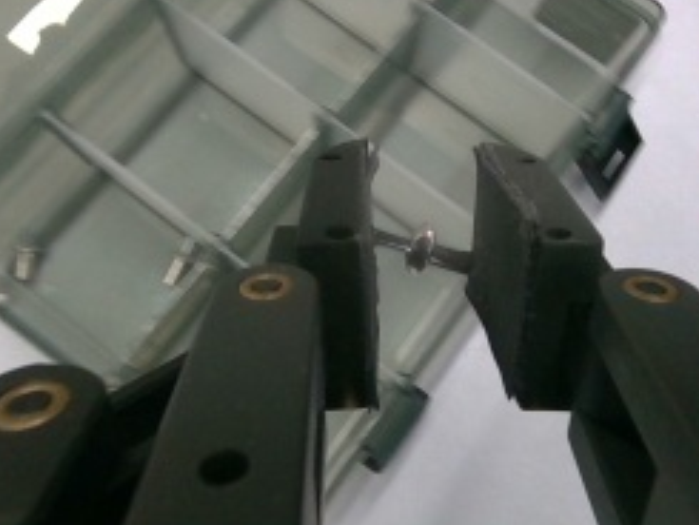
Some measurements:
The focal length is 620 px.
**Question:** Calculate the distance from pixel 89,281 to the organiser box located at 209,98.
A. 7.5 cm B. 10.7 cm
**Answer:** A.

**Question:** How far away does the organiser box located at 209,98 sit from the point where this was shot?
A. 10.4 cm B. 22.4 cm C. 103.7 cm D. 48.2 cm
**Answer:** B.

**Question:** Determine the distance from pixel 415,412 to pixel 358,223.
A. 5.5 cm B. 9.4 cm
**Answer:** B.

**Question:** Verify: pixel 415,412 has smaller depth from the camera than pixel 89,281.
A. No B. Yes
**Answer:** B.

**Question:** How far is pixel 460,446 to pixel 691,269?
A. 7.2 cm B. 10.6 cm
**Answer:** B.

